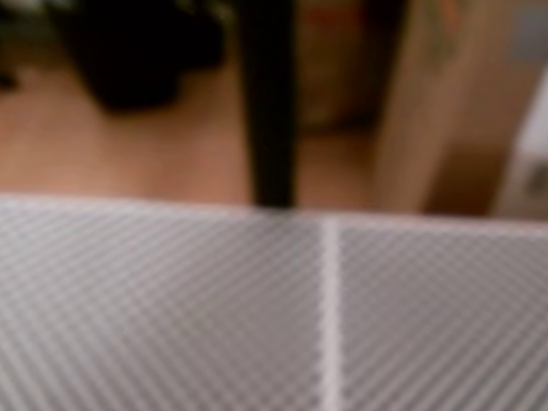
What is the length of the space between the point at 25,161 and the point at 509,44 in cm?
113.3

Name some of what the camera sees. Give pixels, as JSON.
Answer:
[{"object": "black post", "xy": [263, 45]}]

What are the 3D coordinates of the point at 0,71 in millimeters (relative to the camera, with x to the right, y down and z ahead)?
(-748, -366, 1452)

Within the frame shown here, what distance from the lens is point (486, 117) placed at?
1.627 feet

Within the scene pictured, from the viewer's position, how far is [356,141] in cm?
133.2

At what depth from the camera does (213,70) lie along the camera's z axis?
4.901ft

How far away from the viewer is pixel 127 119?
134.3 centimetres

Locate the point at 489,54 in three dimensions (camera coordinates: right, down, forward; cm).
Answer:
(19.4, -13.6, 44.8)

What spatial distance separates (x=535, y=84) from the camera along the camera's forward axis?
463mm

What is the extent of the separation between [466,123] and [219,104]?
0.974 m

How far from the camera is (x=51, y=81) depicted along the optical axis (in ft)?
4.695

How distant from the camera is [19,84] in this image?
141.8 centimetres

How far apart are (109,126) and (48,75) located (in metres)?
0.281

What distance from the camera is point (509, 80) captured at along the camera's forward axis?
462mm

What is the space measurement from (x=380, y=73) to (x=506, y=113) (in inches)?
32.80
